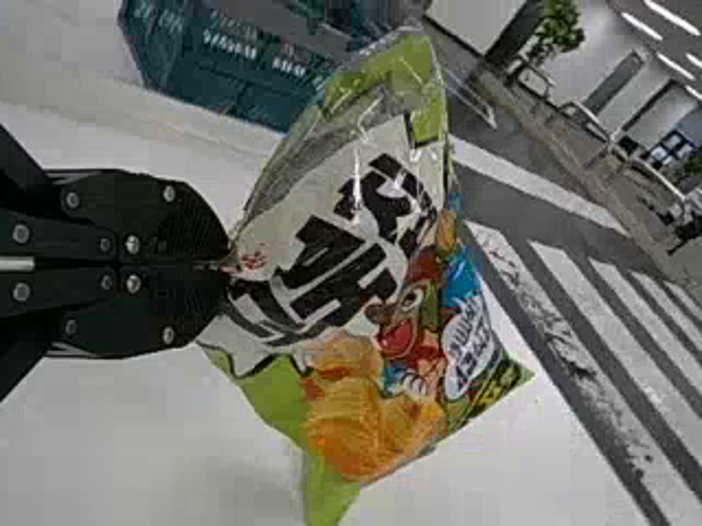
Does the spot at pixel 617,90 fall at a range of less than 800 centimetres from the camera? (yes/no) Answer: No
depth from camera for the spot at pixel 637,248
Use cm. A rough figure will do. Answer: Roughly 555 centimetres from the viewpoint.
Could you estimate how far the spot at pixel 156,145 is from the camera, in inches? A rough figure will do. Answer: It's about 19 inches away.
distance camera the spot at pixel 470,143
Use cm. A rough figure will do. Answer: Roughly 451 centimetres from the viewpoint.
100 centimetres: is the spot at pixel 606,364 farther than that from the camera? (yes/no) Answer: Yes
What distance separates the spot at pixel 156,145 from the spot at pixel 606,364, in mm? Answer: Estimated: 2808 millimetres.
